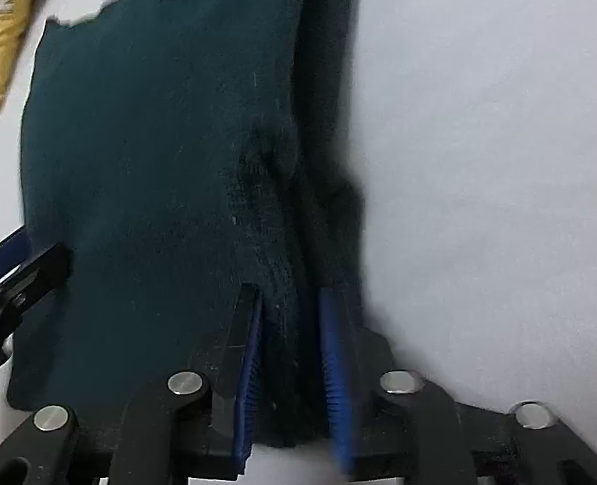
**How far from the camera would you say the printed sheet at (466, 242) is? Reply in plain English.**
I can't answer that: there isn't a printed sheet in the photo.

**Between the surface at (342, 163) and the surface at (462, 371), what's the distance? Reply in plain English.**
8.3 cm or so.

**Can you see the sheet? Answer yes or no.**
Yes

